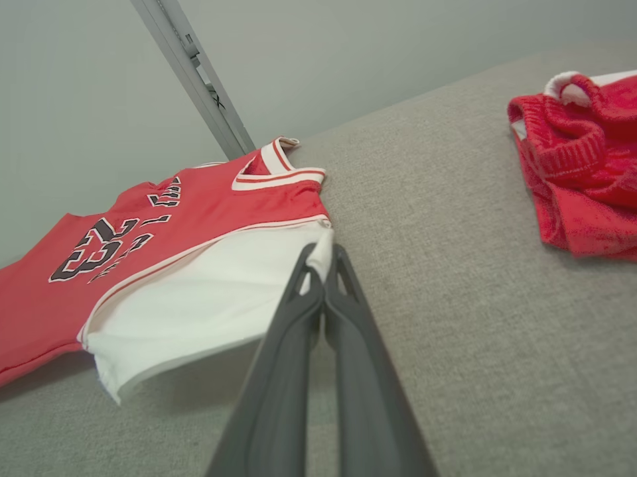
- camera range gap the spot at pixel 142,158 over the spot at pixel 145,286: 52.4 cm
- the spot at pixel 145,286–the spot at pixel 128,404 distance: 6.6 cm
- Euclidean distance the spot at pixel 68,82 to the spot at pixel 262,189: 59.5 cm
